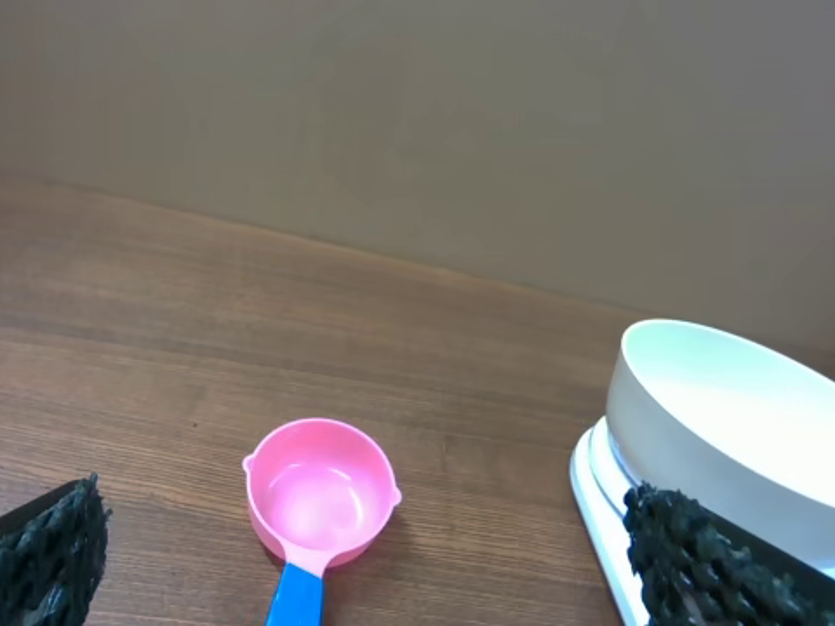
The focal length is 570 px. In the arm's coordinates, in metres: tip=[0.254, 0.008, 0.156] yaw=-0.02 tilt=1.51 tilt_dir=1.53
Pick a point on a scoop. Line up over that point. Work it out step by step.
Scoop: at (322, 492)
Spot straight below the gripper: below the image
Error right in the image ≈ 0.005 m
Error up in the image ≈ 0.152 m
Image right, in the arm's axes = (cos(yaw), sin(yaw)) = (cos(-0.02), sin(-0.02)) = (1.000, -0.020)
Image up, in the arm's axes = (-sin(yaw), cos(yaw)) = (0.020, 1.000)
Move = error right · image right + error up · image up = 0.005 · (1.000, -0.020) + 0.152 · (0.020, 1.000) = (0.008, 0.152) m
New position = tip + move = (0.254, 0.008) + (0.008, 0.152) = (0.262, 0.160) m
Distance to move = √(0.008² + 0.152²) = 0.152 m
Already lined up (within 0.02 m)? 0.152 ≥ 0.02, so no
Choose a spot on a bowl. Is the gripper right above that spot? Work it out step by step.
Bowl: at (740, 432)
Spot straight below the gripper: below the image
Error right in the image ≈ 0.277 m
Error up in the image ≈ 0.223 m
Image right, in the arm's axes = (cos(yaw), sin(yaw)) = (cos(-0.02), sin(-0.02)) = (1.000, -0.020)
Image up, in the arm's axes = (-sin(yaw), cos(yaw)) = (0.020, 1.000)
Move = error right · image right + error up · image up = 0.277 · (1.000, -0.020) + 0.223 · (0.020, 1.000) = (0.281, 0.217) m
New position = tip + move = (0.254, 0.008) + (0.281, 0.217) = (0.535, 0.225) m
Distance to move = √(0.281² + 0.217²) = 0.355 m
Lined up (within 0.02 m)? 0.355 ≥ 0.02, so no
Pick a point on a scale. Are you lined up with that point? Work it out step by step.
Scale: at (606, 480)
Spot straight below the gripper: below the image
Error right in the image ≈ 0.171 m
Error up in the image ≈ 0.177 m
Image right, in the arm's axes = (cos(yaw), sin(yaw)) = (cos(-0.02), sin(-0.02)) = (1.000, -0.020)
Image up, in the arm's axes = (-sin(yaw), cos(yaw)) = (0.020, 1.000)
Move = error right · image right + error up · image up = 0.171 · (1.000, -0.020) + 0.177 · (0.020, 1.000) = (0.175, 0.174) m
New position = tip + move = (0.254, 0.008) + (0.175, 0.174) = (0.429, 0.182) m
Distance to move = √(0.175² + 0.174²) = 0.247 m
Lined up (within 0.02 m)? 0.247 ≥ 0.02, so no
